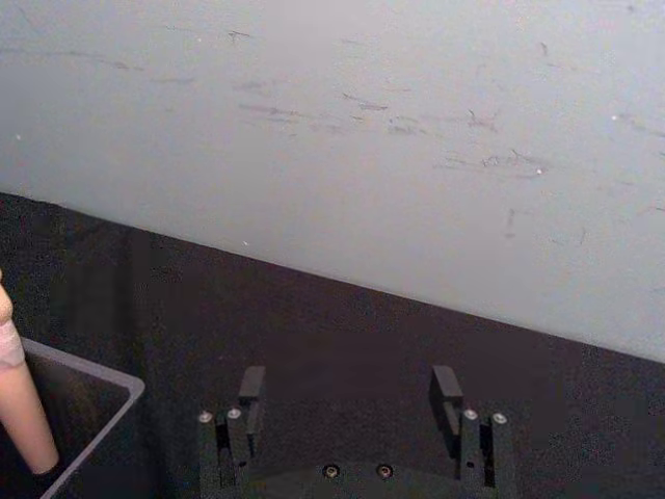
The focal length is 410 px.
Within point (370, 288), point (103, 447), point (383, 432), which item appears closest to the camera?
point (103, 447)

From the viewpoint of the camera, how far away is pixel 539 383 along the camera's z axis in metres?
0.341

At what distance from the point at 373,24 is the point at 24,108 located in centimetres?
39.1

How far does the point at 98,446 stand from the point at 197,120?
34.2cm

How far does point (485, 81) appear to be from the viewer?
321mm

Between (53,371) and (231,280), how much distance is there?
10.05 inches

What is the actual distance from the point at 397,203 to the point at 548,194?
129mm

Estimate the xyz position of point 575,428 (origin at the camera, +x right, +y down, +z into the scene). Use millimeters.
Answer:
(185, 136, 307)

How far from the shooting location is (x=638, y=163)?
32.0 cm

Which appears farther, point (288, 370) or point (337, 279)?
point (337, 279)

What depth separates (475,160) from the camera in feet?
1.152

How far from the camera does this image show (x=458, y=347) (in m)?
0.364

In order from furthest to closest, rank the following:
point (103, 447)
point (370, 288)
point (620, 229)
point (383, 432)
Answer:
1. point (370, 288)
2. point (620, 229)
3. point (383, 432)
4. point (103, 447)

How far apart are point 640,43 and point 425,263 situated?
0.236m

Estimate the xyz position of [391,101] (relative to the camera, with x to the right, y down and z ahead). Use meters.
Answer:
(0.052, -0.126, 0.346)

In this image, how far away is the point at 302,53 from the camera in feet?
1.137

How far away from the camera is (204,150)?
41.3 cm

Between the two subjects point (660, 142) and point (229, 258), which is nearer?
point (660, 142)

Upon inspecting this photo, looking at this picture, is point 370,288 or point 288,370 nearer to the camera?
point 288,370

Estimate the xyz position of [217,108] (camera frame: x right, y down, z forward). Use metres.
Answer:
(-0.107, -0.135, 0.389)

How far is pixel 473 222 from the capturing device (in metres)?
0.377

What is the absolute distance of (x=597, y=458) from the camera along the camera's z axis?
288 millimetres

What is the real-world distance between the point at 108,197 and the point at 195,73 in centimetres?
19.2
